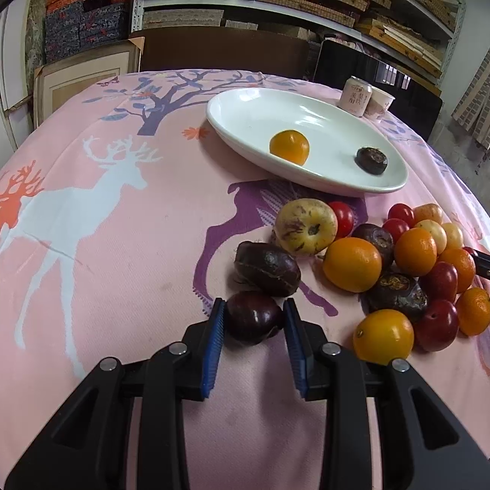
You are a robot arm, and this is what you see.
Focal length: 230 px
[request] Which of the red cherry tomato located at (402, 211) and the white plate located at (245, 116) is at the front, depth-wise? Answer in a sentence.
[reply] Comparing the red cherry tomato located at (402, 211) and the white plate located at (245, 116), the smaller distance from the camera belongs to the red cherry tomato.
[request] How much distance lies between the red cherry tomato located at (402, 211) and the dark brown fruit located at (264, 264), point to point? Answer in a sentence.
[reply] A string stretched from the red cherry tomato located at (402, 211) to the dark brown fruit located at (264, 264) would measure 166 mm.
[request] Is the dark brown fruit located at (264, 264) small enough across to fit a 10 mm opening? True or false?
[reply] false
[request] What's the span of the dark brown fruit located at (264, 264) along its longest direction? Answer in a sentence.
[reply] The real-world length of the dark brown fruit located at (264, 264) comes to approximately 39 mm.
